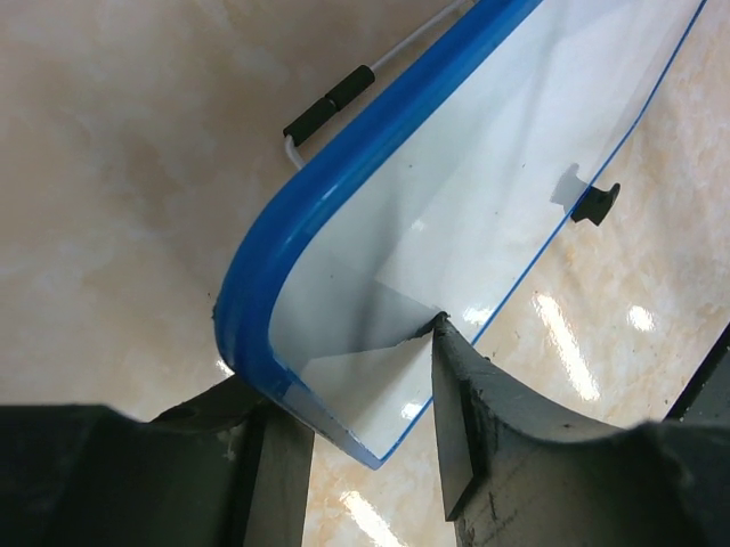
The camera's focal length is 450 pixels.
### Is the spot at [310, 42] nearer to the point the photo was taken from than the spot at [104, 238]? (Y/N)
N

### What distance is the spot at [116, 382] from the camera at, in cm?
18.8

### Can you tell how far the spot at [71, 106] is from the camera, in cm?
17.3

